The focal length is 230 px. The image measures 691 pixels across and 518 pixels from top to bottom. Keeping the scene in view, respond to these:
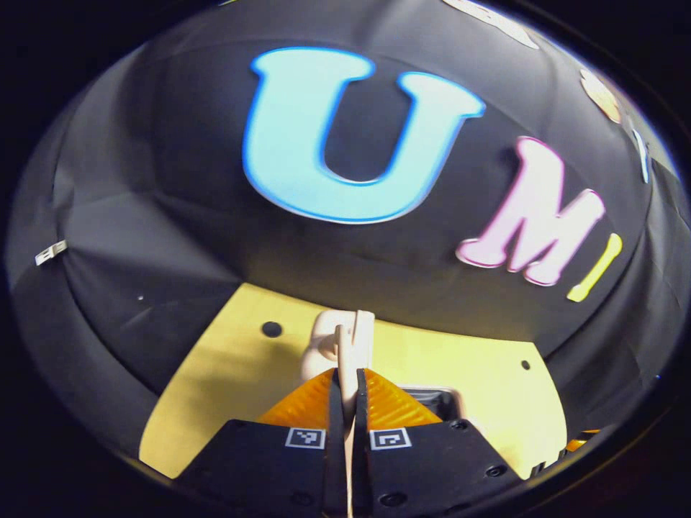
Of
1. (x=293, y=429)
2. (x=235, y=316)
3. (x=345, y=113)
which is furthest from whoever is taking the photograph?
(x=235, y=316)

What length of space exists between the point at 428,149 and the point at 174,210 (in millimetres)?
464

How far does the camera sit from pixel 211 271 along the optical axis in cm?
47.8

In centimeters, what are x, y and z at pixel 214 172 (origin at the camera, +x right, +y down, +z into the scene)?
(-21.8, -16.4, 31.4)

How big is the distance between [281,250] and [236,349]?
262 millimetres

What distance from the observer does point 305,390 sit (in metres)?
0.101

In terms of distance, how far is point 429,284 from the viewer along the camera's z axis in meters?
0.456

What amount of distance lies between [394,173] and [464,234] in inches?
6.96

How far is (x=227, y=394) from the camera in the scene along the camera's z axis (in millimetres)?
318

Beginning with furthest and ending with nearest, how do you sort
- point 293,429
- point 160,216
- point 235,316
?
point 235,316, point 160,216, point 293,429

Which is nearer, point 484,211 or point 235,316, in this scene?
point 484,211

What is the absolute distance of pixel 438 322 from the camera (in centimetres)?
55.7

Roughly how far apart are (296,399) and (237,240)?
398 mm

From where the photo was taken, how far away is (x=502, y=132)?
0.229 m

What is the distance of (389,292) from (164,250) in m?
0.510

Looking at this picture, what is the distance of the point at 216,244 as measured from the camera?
16.85 inches

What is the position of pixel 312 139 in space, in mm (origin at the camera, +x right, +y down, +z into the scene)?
(-44, -180, 265)

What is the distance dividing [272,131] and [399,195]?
0.207 m

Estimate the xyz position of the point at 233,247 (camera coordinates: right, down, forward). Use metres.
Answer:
(-0.230, -0.026, 0.433)

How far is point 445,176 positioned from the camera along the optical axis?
29.4 cm

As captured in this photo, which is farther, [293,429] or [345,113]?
[345,113]

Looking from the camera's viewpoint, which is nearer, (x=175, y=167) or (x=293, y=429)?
(x=293, y=429)

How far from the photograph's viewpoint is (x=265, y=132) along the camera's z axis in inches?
10.09
